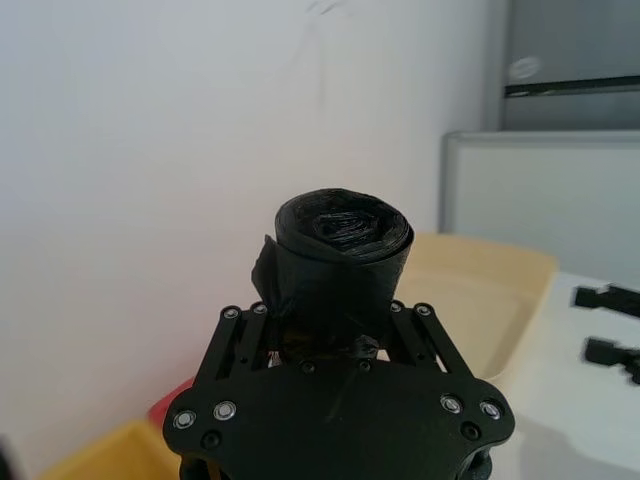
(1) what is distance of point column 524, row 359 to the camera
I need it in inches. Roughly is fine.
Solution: Approximately 19 inches
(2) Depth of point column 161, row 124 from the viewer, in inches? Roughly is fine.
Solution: Approximately 15 inches
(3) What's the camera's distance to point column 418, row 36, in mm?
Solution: Approximately 730 millimetres
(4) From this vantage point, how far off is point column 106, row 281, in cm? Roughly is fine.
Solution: Approximately 37 centimetres
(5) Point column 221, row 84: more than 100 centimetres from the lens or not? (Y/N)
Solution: N
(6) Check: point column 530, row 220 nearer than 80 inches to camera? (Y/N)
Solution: Y
